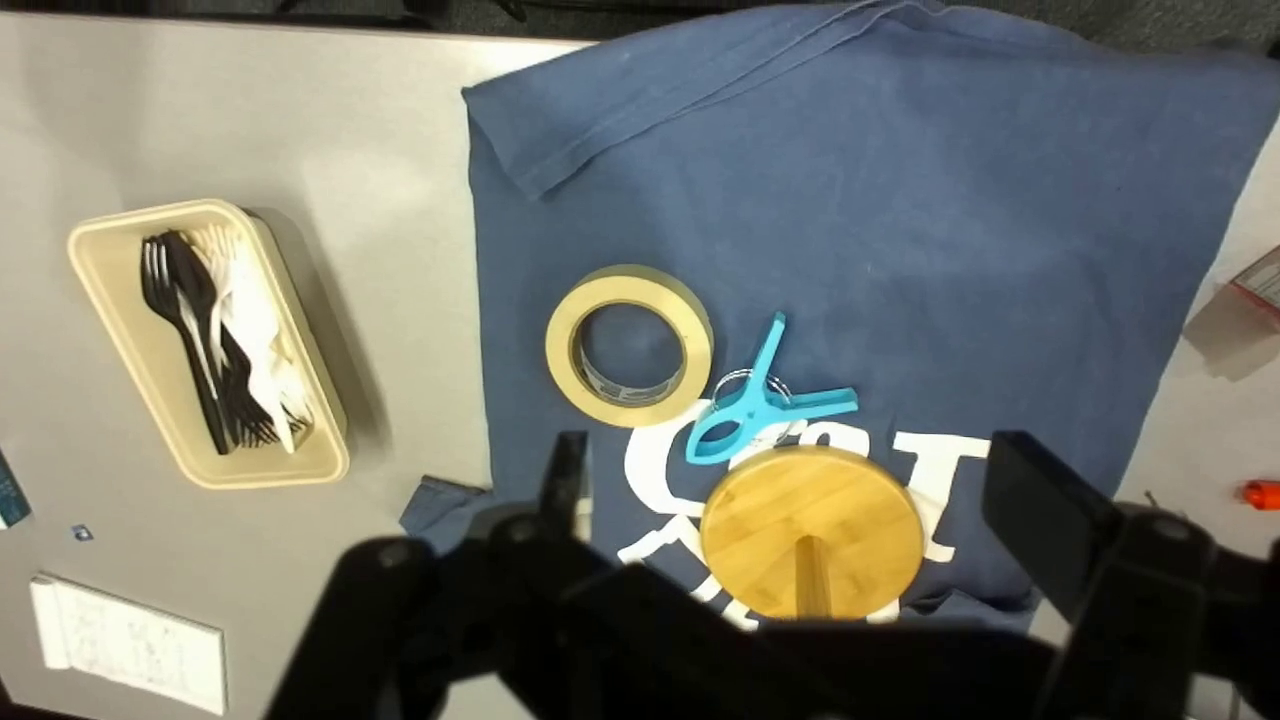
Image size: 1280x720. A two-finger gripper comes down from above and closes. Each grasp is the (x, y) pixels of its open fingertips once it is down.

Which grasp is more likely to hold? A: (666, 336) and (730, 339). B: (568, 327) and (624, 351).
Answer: A

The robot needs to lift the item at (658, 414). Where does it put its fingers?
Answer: [[542, 308], [598, 331]]

